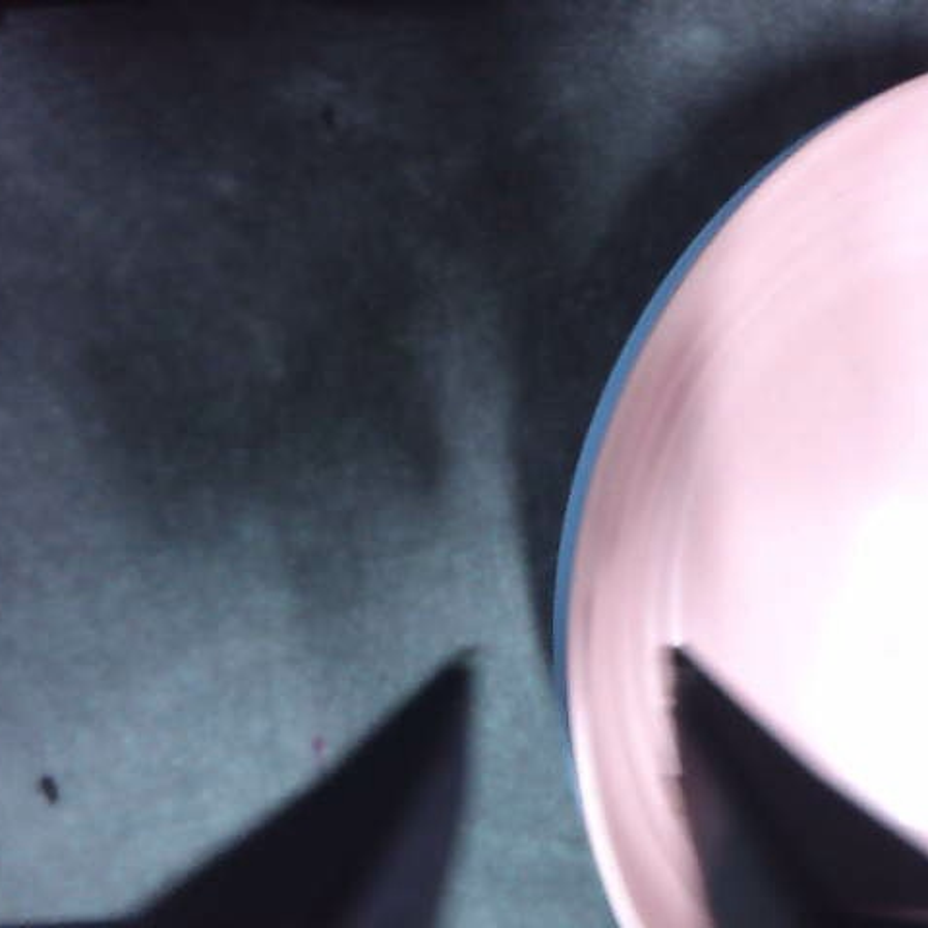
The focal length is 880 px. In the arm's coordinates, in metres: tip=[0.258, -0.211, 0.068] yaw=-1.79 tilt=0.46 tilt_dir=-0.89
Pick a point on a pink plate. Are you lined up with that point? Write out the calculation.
Pink plate: at (878, 478)
Going straight down, the gripper lands at: (511, 622)
Gap right in the image ≈ 0.075 m
Gap up in the image ≈ 0.026 m
Image right, in the arm's axes = (cos(yaw), sin(yaw)) = (cos(-1.79), sin(-1.79)) = (-0.217, -0.976)
Image up, in the arm's axes = (-sin(yaw), cos(yaw)) = (0.976, -0.217)
Move = gap right × image right + gap up × image up = 0.075 × (-0.217, -0.976) + 0.026 × (0.976, -0.217) = (0.009, -0.079) m
New position = tip + move = (0.258, -0.211) + (0.009, -0.079) = (0.267, -0.290) m
Distance to move = √(0.009² + (-0.079)²) = 0.080 m
Lined up (within 0.02 m)? 0.080 ≥ 0.02, so no
